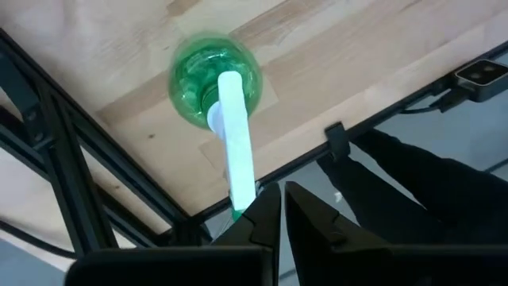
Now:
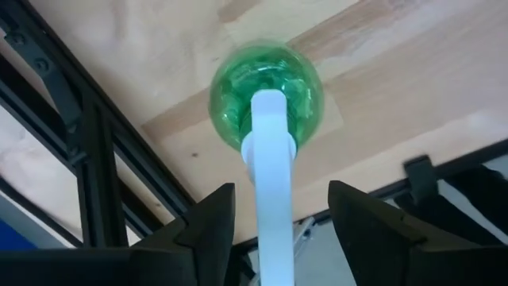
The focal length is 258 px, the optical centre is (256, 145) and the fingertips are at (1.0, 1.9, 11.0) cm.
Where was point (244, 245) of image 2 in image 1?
[201, 215]
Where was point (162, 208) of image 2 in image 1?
[121, 189]
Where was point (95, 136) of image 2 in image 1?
[57, 122]
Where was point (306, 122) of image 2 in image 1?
[250, 98]
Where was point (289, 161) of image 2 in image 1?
[247, 123]
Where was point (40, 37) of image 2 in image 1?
out of view
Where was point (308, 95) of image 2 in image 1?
[250, 77]
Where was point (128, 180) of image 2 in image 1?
[88, 165]
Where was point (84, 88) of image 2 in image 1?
[36, 78]
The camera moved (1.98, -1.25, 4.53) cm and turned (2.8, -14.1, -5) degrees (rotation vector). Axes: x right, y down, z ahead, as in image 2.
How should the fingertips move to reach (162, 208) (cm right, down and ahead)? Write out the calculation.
In image 1: (121, 189)
Lens distortion: small
With the camera's turn undone = (121, 189) rotated by (-2.8, 14.1, 5) degrees = (190, 189)
Shift in x = 190 - 162 = 28 px
Pixels from centre = 190 - 256 = -66 px
Depth = (focal length * move right - pixels from centre * move ahead) / shift = (258 * 1.98 - (-66) * 4.53) / 28 = (510.84 - (-298.98)) / 28 = 809.82 / 28 = 28.9 cm
Right of the camera = (x - centre x) * depth / focal length = (162 - 256) * 28.9 / 258 = -10.5 cm
Down from the camera = (y - centre y) * depth / focal length = (208 - 145) * 28.9 / 258 = 7.1 cm
Offset = (right, down, depth) - fingertips = (-10.5, 7.1, 28.9) - (1.0, 1.9, 11.0) = (-11.5, 5.2, 17.9) cm
Between the fingers? no
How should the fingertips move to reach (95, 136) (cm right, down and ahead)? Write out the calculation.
In image 1: (57, 122)
Lens distortion: small
With the camera's turn undone = (57, 122) rotated by (-2.8, 14.1, 5) degrees = (146, 125)
Shift in x = 146 - 95 = 51 px
Pixels from centre = 146 - 256 = -110 px
Depth = (focal length * move right - pixels from centre * move ahead) / shift = (258 * 1.98 - (-110) * 4.53) / 51 = (510.84 - (-498.3)) / 51 = 1009.14 / 51 = 19.8 cm
Right of the camera = (x - centre x) * depth / focal length = (95 - 256) * 19.8 / 258 = -12.4 cm
Down from the camera = (y - centre y) * depth / focal length = (136 - 145) * 19.8 / 258 = -0.7 cm
Offset = (right, down, depth) - fingertips = (-12.4, -0.7, 19.8) - (1.0, 1.9, 11.0) = (-13.4, -2.6, 8.8) cm
Between the fingers? no
